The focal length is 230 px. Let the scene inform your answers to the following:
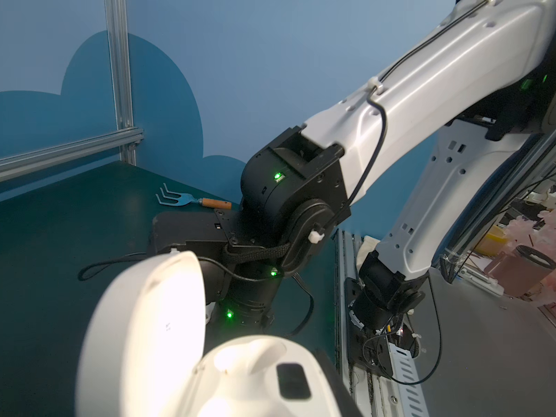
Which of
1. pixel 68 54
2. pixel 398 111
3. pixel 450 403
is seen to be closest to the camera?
pixel 398 111

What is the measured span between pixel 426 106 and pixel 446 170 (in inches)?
5.98

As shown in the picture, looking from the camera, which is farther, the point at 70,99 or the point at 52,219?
the point at 70,99

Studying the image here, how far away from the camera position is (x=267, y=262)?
7.33 inches

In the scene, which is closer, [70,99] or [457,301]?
[70,99]

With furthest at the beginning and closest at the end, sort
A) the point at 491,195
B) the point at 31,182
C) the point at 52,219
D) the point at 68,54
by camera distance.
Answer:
the point at 491,195 → the point at 68,54 → the point at 31,182 → the point at 52,219

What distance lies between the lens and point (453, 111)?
0.652 feet

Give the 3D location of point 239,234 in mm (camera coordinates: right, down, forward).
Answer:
(-31, 20, 178)

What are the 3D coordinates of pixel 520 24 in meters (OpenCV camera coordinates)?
(0.159, -0.113, 0.189)

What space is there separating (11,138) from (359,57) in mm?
743

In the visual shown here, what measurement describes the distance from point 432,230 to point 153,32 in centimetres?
72.9

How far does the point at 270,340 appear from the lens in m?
0.076

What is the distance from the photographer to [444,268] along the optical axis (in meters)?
0.673

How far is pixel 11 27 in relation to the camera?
16.07 inches

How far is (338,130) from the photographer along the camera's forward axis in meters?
0.175

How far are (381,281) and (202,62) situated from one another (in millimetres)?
623

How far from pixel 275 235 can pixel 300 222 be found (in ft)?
0.073

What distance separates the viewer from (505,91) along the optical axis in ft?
0.832

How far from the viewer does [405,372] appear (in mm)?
393

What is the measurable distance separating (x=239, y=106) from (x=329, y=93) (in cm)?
22.9

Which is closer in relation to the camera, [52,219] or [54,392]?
[54,392]

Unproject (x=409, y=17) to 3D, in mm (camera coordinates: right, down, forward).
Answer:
(252, -345, 531)

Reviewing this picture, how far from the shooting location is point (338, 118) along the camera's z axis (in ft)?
0.602
